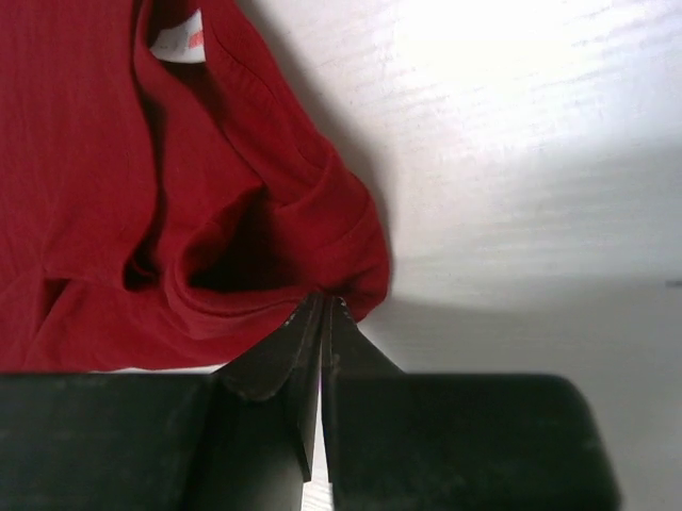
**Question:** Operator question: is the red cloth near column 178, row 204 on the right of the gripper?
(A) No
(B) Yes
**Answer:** A

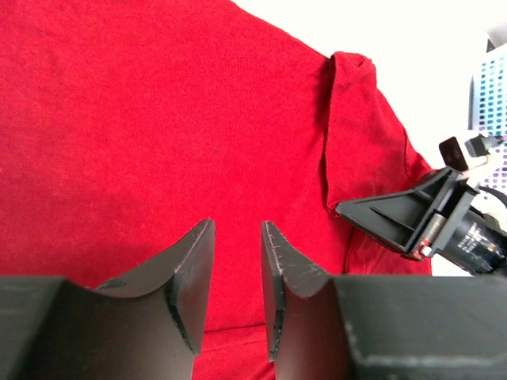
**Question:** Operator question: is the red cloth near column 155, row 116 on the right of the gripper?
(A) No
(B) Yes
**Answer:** A

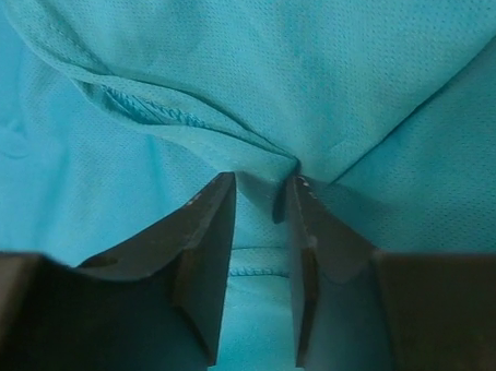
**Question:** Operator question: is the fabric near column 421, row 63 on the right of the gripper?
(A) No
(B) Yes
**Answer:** B

